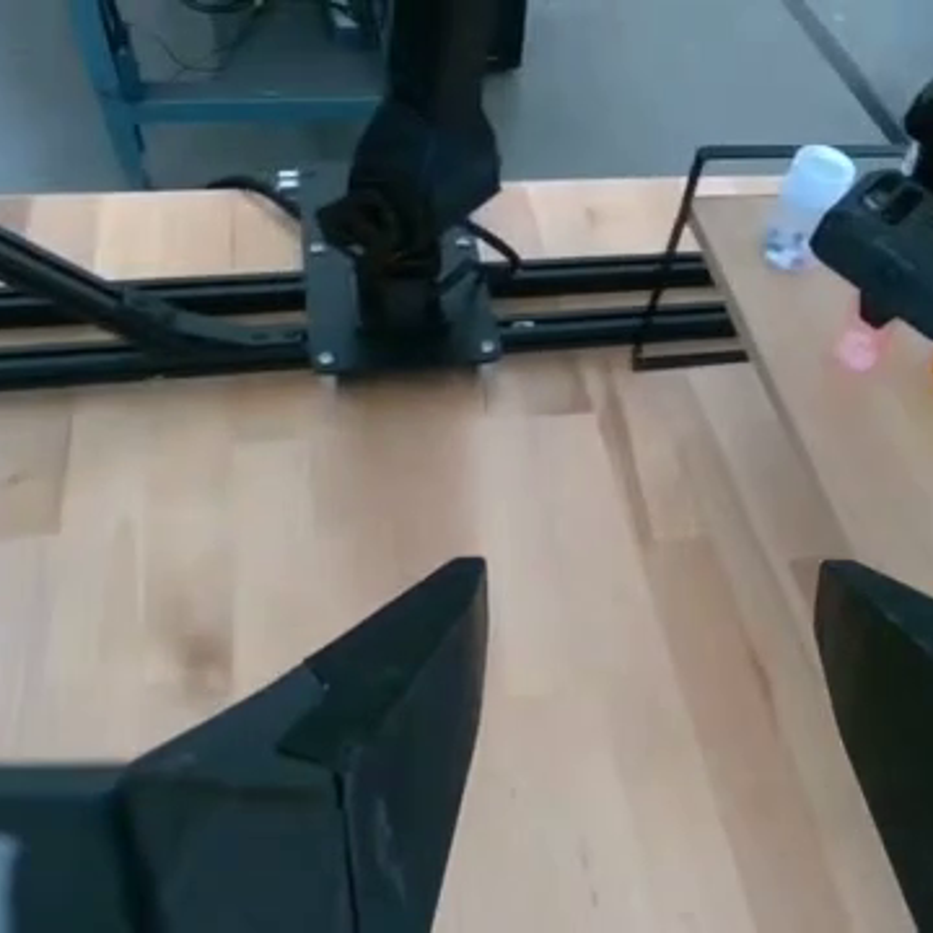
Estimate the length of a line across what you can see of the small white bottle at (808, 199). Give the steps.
Physical span ≈ 6.8 cm
Edges: (775, 266), (834, 148)
Span in pixels = sqrt((834 - 775)^2 + (266 - 148)^2) = 132 px
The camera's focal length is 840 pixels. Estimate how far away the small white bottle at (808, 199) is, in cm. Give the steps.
Distance = focal length * physical span / span in pixels = 840 * 6.8 / 132 = 43.3 cm
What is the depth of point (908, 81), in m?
2.43
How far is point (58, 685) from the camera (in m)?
0.42
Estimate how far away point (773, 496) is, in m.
0.56
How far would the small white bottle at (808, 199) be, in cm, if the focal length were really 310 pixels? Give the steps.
Distance = focal length * physical span / span in pixels = 310 * 6.8 / 132 = 16.0 cm
